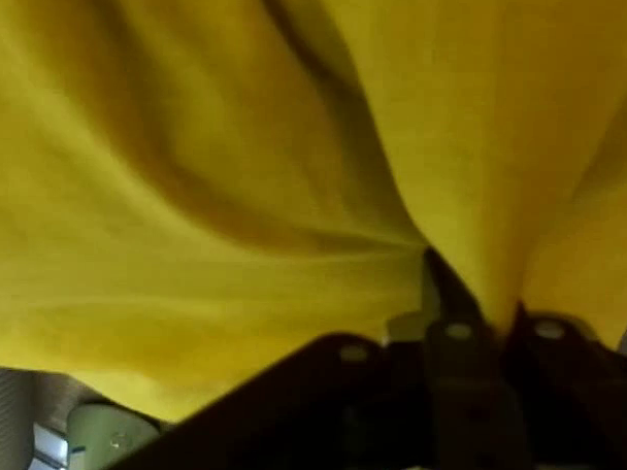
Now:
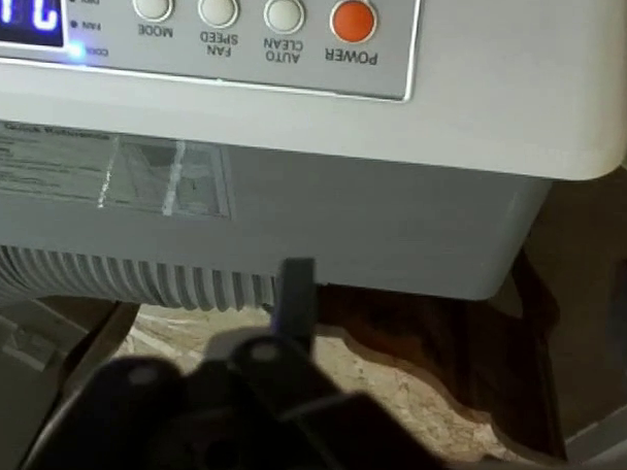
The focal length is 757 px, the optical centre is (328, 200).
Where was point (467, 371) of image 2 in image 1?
hidden
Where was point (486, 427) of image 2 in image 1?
hidden
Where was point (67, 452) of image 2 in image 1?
on the gripper
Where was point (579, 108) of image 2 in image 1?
out of view
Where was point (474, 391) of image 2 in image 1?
hidden
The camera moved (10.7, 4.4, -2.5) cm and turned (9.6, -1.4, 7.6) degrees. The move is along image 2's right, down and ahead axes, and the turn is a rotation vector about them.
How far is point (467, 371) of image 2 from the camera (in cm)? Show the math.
In image 1: hidden, so can't triangulate
Estimated depth ≈ 87.3 cm
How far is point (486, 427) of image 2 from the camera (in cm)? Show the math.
In image 1: hidden, so can't triangulate
Estimated depth ≈ 80.8 cm
